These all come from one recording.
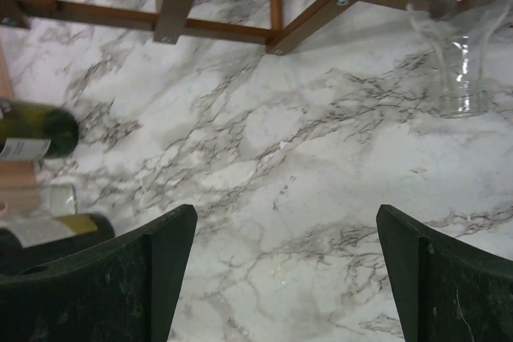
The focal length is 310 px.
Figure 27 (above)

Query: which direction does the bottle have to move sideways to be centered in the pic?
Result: Right.
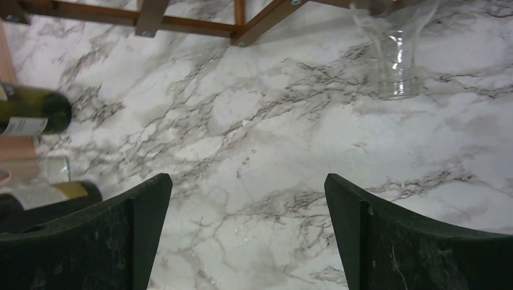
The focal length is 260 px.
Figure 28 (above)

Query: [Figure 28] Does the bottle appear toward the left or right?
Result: Left.
